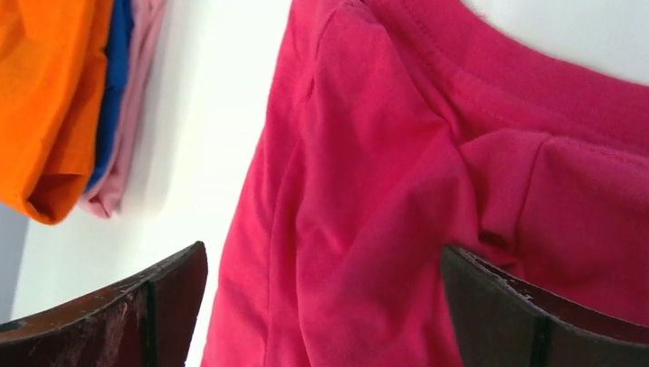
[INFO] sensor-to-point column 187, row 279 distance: 13 centimetres
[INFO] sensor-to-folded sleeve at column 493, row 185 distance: 13 centimetres
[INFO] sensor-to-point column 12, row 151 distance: 28 centimetres
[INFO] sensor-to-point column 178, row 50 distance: 29 centimetres
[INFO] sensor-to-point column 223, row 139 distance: 25 centimetres
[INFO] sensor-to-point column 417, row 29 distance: 16 centimetres
